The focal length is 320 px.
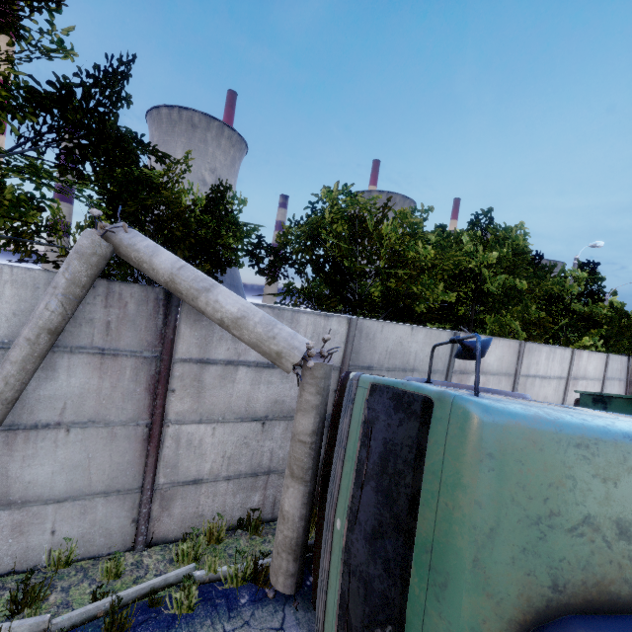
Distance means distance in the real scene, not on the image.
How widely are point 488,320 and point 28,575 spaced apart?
11.3 meters

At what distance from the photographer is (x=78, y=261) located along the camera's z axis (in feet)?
12.0

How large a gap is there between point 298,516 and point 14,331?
13.2 ft

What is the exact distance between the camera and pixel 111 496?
429 centimetres

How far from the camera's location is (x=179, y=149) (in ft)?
236

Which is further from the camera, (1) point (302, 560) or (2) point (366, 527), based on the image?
(1) point (302, 560)

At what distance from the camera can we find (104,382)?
413 cm

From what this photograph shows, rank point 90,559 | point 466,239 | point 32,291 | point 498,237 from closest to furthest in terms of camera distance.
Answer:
1. point 32,291
2. point 90,559
3. point 498,237
4. point 466,239

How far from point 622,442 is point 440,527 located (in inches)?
46.3

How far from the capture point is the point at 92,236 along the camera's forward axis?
373 centimetres

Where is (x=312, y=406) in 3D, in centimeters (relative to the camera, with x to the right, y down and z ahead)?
(-4, 111, 388)

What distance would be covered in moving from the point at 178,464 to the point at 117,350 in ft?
6.11

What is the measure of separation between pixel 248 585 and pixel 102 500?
226 cm

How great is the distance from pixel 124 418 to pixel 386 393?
140 inches

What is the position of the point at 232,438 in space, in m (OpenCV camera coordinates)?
(-1.30, 1.91, 4.91)

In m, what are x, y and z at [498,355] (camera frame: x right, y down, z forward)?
(4.71, 1.03, 8.16)

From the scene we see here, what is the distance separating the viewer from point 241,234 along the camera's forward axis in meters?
10.3

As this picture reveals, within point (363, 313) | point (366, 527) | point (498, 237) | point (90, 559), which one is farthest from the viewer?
point (498, 237)

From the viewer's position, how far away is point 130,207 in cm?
709

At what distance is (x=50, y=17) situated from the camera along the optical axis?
6613 millimetres

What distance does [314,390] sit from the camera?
388 cm

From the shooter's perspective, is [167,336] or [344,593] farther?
[167,336]

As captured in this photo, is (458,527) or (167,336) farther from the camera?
(167,336)
